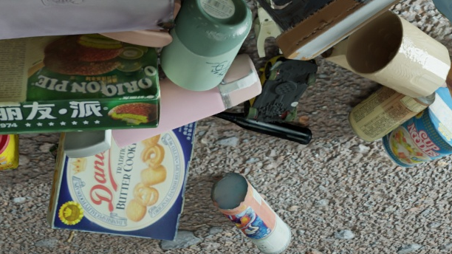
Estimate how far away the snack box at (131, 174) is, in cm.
93.8
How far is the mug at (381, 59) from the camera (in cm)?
85.2
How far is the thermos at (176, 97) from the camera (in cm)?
86.0
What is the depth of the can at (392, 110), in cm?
94.8
